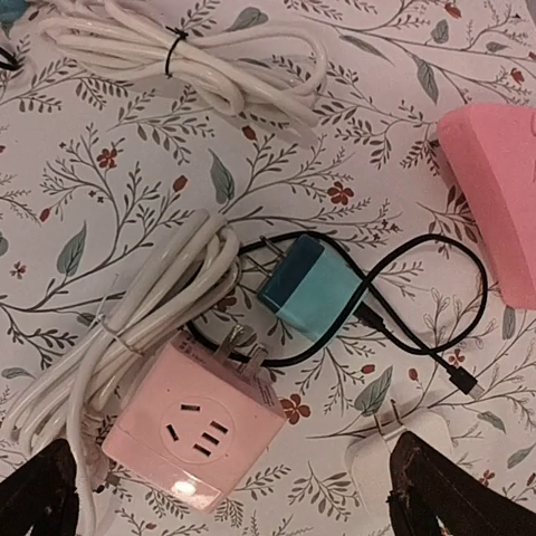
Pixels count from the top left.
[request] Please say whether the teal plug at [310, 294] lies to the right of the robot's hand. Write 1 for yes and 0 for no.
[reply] 1
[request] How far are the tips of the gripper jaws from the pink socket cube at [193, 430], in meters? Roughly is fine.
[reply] 0.06 meters.
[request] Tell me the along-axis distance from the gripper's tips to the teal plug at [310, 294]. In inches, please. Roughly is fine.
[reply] 4 inches.
